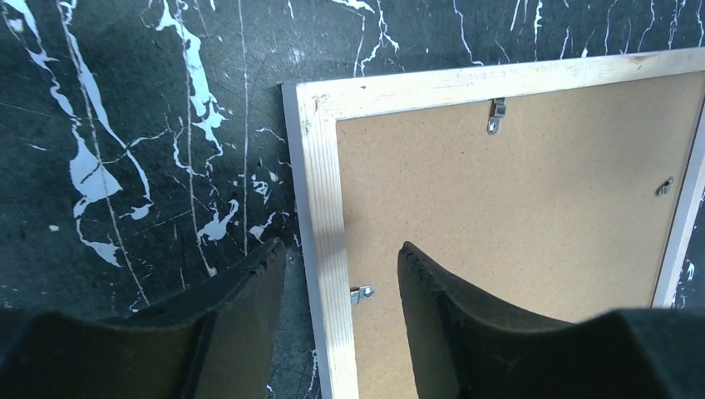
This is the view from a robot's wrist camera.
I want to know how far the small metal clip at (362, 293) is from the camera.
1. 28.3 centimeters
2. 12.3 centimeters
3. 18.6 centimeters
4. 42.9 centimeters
3
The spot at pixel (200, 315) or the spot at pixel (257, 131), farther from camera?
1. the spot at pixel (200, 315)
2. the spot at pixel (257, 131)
2
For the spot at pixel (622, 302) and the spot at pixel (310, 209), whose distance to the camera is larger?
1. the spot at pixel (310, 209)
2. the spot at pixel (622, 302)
2
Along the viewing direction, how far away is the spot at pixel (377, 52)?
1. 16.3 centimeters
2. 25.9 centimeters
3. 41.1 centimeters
1
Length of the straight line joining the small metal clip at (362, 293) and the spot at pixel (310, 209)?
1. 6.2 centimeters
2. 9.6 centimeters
1
